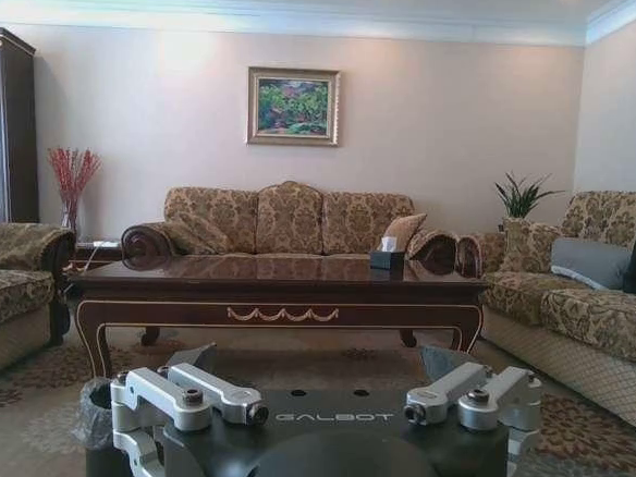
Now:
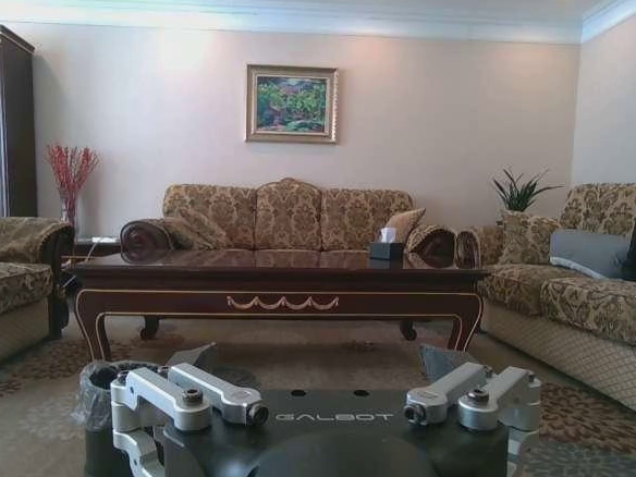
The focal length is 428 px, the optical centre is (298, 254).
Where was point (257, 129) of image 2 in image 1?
[258, 131]
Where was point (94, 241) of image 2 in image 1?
[95, 245]
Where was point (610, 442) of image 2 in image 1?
[608, 459]
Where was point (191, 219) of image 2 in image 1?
[192, 223]
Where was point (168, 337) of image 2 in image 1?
[168, 343]
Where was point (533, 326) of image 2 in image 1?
[533, 336]
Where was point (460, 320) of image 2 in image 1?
[459, 332]
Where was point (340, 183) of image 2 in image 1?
[341, 186]
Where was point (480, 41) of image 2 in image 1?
[484, 44]
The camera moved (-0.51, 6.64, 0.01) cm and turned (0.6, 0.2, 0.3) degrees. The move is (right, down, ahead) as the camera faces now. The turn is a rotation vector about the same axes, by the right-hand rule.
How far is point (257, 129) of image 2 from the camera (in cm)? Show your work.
Same point in image 1: (258, 131)
Lens distortion: small
With the camera's turn undone = (258, 131) rotated by (-0.6, -0.2, -0.3) degrees = (256, 136)
Disparity in y = 136 − 129 = 7 px, too small to triangulate
Depth by eye ≈ 364.8 cm
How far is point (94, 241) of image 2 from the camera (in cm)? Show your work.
Same point in image 1: (95, 245)
Lens distortion: small
With the camera's turn undone = (95, 245) rotated by (-0.6, -0.2, -0.3) degrees = (93, 251)
Disparity in y = 251 − 241 = 10 px
Pixels from centre = 251 − 254 = -3 px
Depth = (focal length × move down − pixels from centre × move ahead) ÷ disparity = (428 × 6.64 − (-3) × 0.01) ÷ 10 = (2841.92 − (-0.03)) ÷ 10 = 2841.95 ÷ 10 = 284.2 cm
